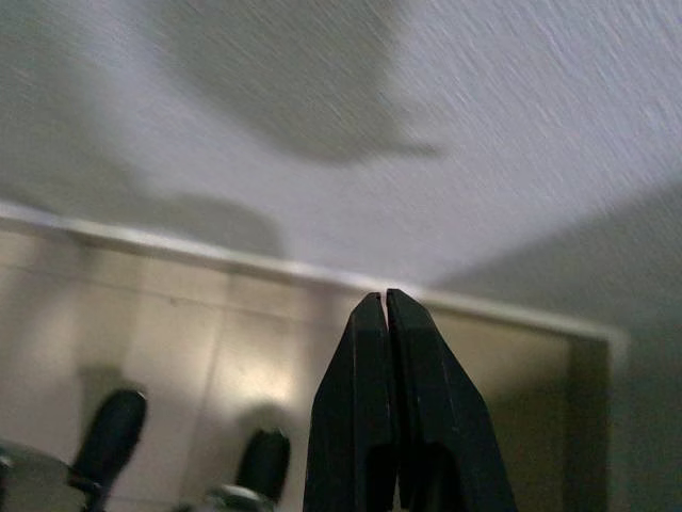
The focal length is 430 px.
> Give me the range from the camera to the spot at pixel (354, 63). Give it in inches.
The spot at pixel (354, 63) sits about 7 inches away.
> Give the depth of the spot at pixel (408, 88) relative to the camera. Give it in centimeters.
The depth is 20 centimeters.
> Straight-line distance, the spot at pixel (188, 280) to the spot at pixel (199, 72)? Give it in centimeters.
~48 centimeters
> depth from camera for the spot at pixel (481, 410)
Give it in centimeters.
Estimated at 7 centimeters.
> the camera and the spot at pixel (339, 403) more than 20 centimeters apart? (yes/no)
No
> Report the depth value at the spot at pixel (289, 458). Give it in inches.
I'd say 24 inches.
